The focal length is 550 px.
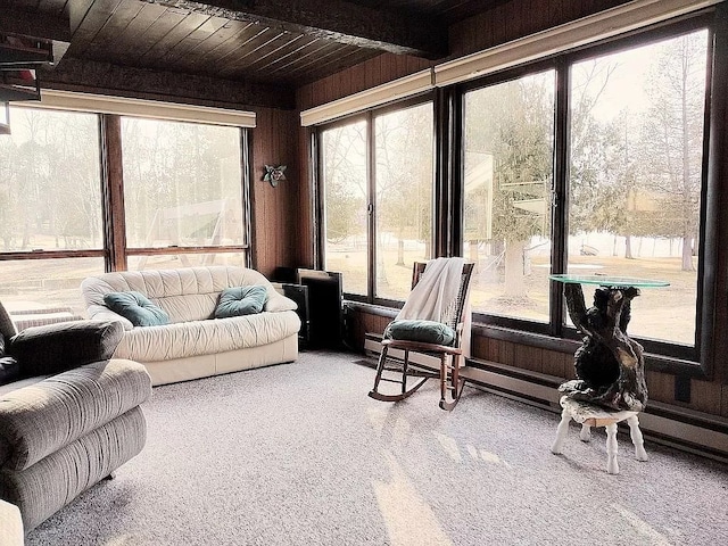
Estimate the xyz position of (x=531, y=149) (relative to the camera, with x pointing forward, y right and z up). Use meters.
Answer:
(3.51, 1.07, 0.79)

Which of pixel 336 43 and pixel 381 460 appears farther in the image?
pixel 336 43

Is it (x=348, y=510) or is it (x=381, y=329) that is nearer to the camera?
(x=348, y=510)

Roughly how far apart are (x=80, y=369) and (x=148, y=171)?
3.08 m

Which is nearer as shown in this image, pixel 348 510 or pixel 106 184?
pixel 348 510

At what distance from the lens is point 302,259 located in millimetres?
5844

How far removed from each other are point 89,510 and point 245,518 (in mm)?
634

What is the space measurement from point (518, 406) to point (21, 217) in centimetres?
408

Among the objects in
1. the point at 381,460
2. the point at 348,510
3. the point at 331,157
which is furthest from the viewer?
the point at 331,157

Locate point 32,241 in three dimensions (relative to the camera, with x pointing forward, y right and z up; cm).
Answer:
(452, -272, 26)

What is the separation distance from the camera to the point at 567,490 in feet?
7.55

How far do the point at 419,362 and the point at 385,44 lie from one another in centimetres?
233

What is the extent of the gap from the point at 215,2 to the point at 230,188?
2629 mm

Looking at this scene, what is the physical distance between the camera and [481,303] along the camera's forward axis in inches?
154

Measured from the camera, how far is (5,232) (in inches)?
173

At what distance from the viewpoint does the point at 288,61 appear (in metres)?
4.81

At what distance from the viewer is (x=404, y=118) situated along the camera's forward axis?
4.51 m

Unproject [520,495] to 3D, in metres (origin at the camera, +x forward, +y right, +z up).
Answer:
(2.27, 0.65, -0.92)

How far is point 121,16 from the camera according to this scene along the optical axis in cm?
368

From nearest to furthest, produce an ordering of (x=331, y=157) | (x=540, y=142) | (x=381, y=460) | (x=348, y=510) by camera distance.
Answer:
(x=348, y=510), (x=381, y=460), (x=540, y=142), (x=331, y=157)

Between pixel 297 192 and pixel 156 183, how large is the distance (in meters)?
1.44

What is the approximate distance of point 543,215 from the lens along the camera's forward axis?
347 centimetres

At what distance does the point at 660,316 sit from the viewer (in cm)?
293
